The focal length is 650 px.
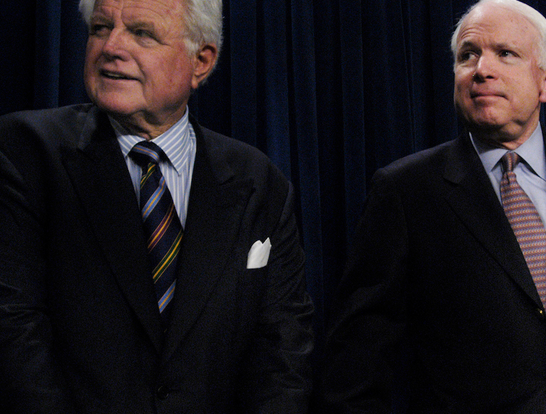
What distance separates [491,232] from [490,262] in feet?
0.23

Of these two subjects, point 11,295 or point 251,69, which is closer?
point 11,295

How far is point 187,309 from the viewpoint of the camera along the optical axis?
3.99 ft

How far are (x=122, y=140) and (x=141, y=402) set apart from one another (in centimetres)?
54

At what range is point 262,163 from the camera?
1504 mm

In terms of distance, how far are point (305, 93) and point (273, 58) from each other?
0.47 feet

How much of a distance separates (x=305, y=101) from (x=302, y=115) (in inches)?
1.8

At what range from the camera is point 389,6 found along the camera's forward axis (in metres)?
2.11

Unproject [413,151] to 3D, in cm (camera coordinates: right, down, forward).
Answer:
(45, -18, 205)

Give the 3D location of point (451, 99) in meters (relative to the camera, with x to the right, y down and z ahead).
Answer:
(0.58, -0.35, 2.08)

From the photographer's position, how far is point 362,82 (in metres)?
2.03

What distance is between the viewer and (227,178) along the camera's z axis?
1390 millimetres

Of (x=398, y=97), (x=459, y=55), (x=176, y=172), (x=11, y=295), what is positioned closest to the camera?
(x=11, y=295)

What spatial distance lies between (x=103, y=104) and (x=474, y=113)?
88 cm

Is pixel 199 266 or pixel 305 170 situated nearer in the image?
pixel 199 266

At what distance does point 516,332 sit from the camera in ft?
4.56

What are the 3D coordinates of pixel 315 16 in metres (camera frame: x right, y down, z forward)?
(0.14, -0.61, 2.08)

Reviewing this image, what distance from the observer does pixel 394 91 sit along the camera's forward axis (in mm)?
2067

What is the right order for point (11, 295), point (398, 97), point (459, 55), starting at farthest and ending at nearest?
point (398, 97) > point (459, 55) > point (11, 295)

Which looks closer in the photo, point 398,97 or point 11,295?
point 11,295

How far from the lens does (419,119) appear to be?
212 centimetres

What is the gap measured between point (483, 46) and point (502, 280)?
63 centimetres

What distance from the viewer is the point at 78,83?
181cm
